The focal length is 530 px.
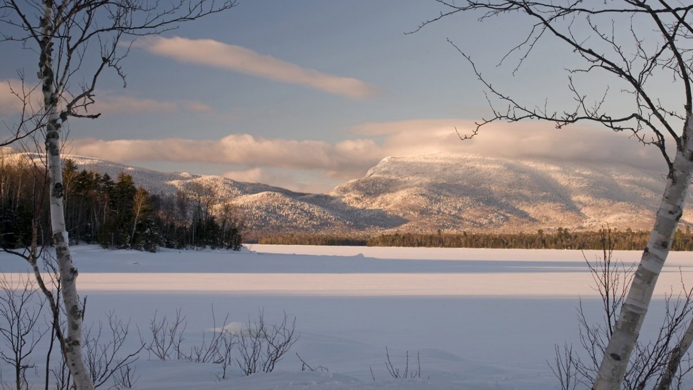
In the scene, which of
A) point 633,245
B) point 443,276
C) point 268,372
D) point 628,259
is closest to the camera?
point 268,372

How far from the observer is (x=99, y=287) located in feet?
56.8

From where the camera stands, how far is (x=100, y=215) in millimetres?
43000

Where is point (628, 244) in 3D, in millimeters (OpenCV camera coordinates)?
(40817, 7162, 77000)

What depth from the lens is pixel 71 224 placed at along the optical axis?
39.4 metres

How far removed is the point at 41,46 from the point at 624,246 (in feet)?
281

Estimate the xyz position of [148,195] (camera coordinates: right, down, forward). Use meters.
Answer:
(-16.44, 0.07, 44.12)

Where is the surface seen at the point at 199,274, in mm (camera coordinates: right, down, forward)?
(-6736, 3659, 24406)

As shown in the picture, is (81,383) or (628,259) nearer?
(81,383)

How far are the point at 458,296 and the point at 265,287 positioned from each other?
262 inches

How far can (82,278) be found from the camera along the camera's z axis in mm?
20250

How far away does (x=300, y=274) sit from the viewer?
25203 mm

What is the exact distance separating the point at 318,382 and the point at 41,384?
3.18 m

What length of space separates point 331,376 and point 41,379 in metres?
3.29

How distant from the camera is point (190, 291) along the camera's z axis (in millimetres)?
17250

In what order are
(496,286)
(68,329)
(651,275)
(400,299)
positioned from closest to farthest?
(651,275), (68,329), (400,299), (496,286)

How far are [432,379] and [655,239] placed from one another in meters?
4.45

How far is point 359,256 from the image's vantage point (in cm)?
4438

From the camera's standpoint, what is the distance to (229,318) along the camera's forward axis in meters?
11.9

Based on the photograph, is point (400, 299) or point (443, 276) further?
point (443, 276)

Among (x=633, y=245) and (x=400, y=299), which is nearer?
(x=400, y=299)

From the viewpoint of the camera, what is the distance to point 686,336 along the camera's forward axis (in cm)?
323

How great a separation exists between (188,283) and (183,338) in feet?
37.0
